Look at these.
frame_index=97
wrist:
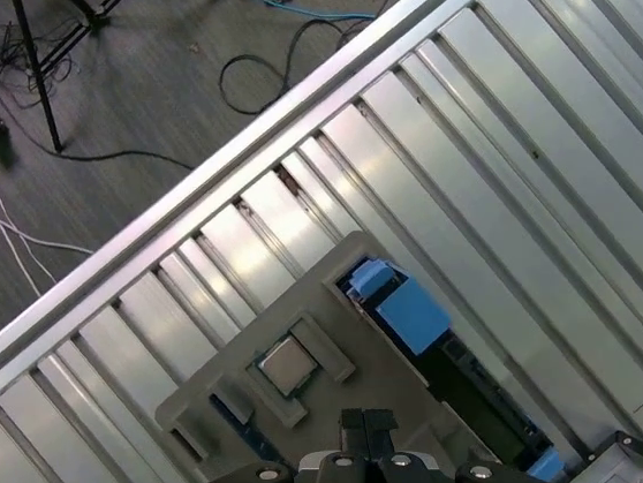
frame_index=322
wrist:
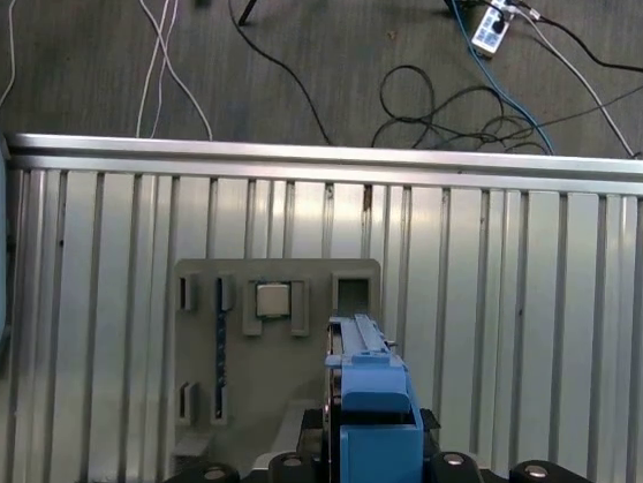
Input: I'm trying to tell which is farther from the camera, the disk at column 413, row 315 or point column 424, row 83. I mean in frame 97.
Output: Point column 424, row 83
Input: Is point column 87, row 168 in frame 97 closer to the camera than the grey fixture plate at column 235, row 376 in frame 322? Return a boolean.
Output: False
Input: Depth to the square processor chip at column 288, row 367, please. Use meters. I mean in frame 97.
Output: 0.326 m
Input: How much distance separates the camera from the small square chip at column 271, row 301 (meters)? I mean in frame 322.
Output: 0.450 m
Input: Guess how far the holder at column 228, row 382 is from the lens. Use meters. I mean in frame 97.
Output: 0.331 m
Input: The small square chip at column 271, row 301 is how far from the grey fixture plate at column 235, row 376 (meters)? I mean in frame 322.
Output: 0.085 m
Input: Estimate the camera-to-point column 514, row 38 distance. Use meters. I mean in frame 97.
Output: 0.356 m
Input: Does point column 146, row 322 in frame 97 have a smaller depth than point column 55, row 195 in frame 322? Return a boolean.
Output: True
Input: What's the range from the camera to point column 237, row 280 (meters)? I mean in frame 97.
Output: 0.349 m
